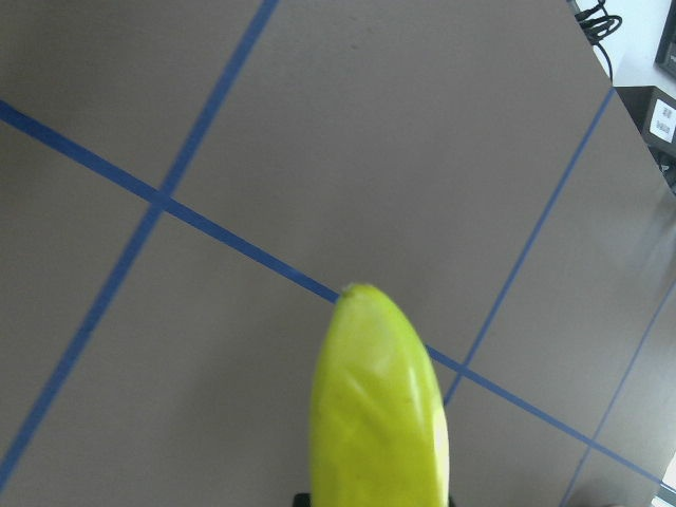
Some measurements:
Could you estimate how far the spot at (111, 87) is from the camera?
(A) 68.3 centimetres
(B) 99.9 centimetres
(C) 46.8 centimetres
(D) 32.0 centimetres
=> D
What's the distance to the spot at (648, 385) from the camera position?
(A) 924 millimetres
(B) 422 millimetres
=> A
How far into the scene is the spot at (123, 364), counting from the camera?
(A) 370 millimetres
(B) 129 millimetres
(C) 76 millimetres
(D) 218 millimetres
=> A
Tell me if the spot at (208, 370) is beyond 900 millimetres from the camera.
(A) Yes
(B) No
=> B
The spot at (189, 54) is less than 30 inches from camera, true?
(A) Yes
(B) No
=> A
